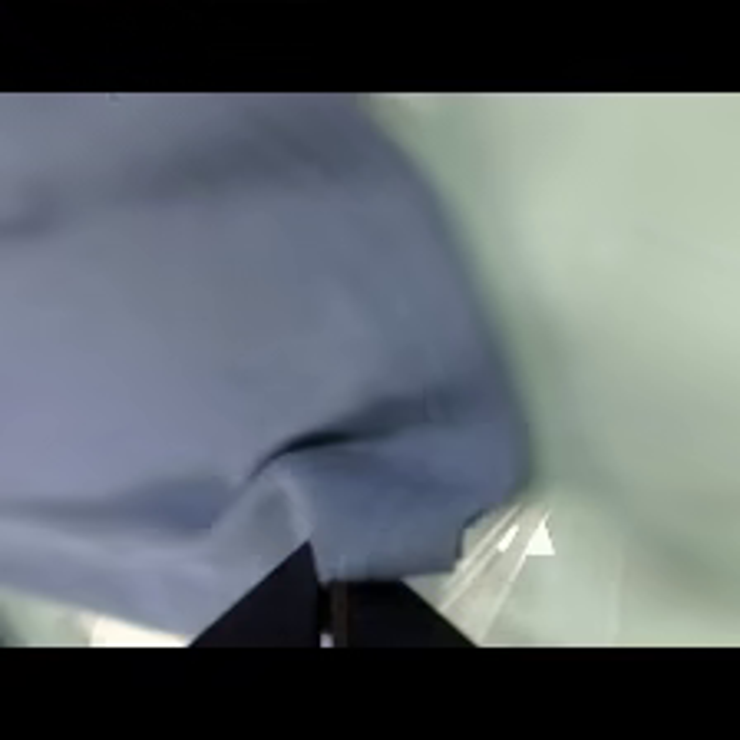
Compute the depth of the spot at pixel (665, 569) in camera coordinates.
15.1 cm.

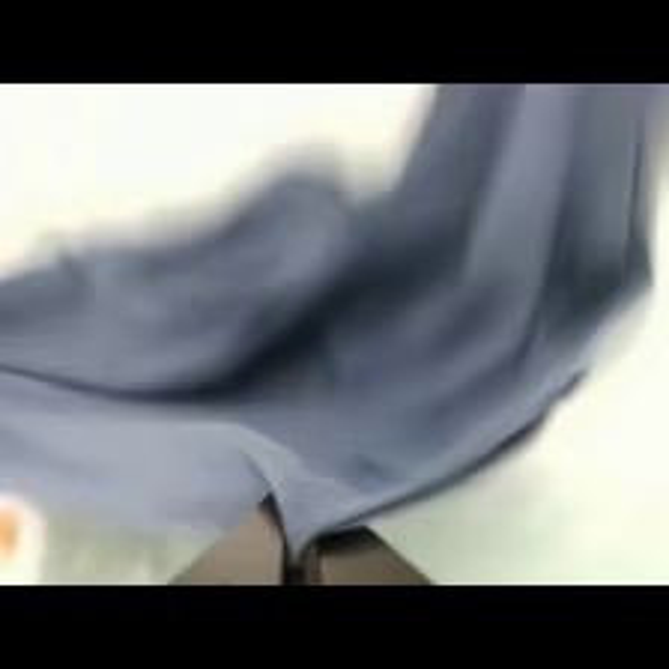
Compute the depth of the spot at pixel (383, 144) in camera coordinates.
37.8 cm.

